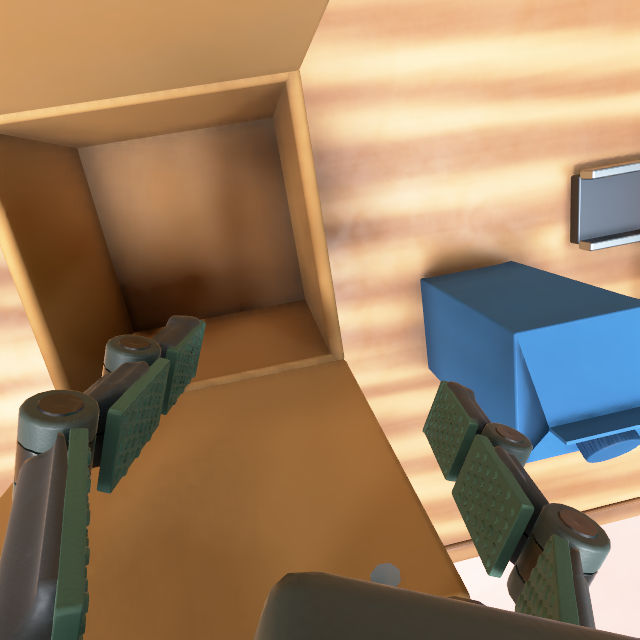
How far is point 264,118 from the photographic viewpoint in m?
0.339

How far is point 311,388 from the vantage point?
0.232 m

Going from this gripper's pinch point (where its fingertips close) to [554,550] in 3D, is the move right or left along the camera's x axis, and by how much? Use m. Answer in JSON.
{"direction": "right", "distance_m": 0.053}

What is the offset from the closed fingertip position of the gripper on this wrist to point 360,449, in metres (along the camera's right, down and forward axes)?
(0.016, 0.022, 0.006)

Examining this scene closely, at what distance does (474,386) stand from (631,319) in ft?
0.349

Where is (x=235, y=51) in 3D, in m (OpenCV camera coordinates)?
(-0.031, -0.098, 0.166)

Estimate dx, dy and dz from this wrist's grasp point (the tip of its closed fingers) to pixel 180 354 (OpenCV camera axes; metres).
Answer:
(-0.045, -0.017, -0.022)

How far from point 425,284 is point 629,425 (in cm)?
19.2

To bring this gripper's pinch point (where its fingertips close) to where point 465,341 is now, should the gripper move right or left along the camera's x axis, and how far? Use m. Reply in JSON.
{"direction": "right", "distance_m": 0.106}

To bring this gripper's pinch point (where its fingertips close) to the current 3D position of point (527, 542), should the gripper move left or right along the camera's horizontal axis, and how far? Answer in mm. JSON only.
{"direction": "right", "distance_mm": 54}

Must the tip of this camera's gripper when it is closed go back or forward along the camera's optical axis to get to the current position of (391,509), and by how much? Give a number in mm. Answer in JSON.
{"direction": "back", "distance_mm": 27}

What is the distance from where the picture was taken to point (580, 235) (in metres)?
0.402

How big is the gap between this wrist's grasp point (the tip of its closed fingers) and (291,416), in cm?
4.4

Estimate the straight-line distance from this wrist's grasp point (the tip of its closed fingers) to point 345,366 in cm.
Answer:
8.3

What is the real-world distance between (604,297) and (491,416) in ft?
0.344

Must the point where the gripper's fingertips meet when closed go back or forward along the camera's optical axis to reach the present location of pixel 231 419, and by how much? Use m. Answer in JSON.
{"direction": "forward", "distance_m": 0.045}

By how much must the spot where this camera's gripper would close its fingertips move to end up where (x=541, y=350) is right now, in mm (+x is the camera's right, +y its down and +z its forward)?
(125, -11, 85)

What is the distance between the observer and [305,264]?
313mm

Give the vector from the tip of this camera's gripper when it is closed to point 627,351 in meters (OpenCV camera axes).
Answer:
(0.174, -0.010, 0.086)

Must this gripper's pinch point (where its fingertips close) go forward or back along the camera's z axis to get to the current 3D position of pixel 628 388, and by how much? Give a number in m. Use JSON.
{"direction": "forward", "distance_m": 0.079}
